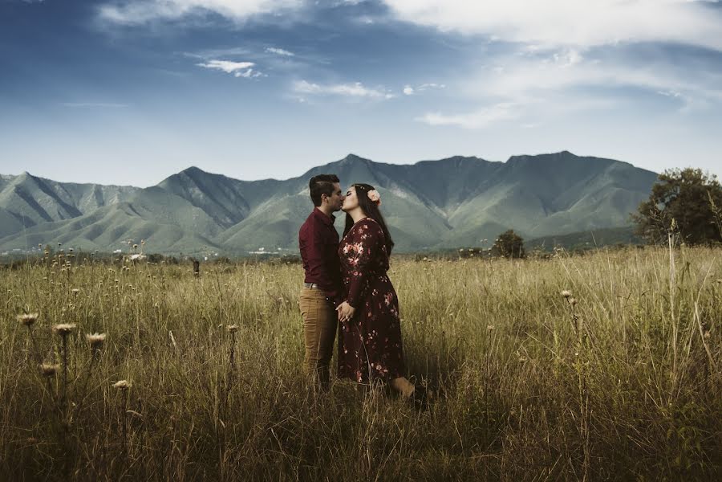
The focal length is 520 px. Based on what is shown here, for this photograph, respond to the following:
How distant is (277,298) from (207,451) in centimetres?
529

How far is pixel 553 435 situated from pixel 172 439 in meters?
2.61

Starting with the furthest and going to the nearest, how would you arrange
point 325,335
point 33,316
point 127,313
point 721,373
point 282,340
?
point 127,313 > point 282,340 > point 325,335 > point 721,373 > point 33,316

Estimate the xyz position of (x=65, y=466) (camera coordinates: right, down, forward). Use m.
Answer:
(-1.72, 1.31, 3.05)

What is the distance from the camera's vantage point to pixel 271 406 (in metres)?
3.83

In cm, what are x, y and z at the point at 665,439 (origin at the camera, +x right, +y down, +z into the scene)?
(190, 123, 327)

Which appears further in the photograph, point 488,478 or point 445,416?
point 445,416

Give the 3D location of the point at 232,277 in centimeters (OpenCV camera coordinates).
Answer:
(-284, 81, 1157)

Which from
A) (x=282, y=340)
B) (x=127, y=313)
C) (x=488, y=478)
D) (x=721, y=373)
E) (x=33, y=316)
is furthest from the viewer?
(x=127, y=313)

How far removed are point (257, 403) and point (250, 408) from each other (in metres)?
0.09

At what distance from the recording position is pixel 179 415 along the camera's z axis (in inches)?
138

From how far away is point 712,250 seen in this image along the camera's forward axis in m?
15.0

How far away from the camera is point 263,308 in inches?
310

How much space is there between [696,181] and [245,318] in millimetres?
31239

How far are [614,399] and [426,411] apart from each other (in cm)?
144

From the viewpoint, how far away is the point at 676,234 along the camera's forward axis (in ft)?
18.4

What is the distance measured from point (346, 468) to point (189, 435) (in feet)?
3.33

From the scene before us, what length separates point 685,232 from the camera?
2980 cm

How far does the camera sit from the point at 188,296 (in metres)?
8.70

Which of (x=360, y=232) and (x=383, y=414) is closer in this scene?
(x=383, y=414)

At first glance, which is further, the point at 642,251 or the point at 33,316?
the point at 642,251

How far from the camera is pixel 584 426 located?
142 inches

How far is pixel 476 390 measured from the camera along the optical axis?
417 cm
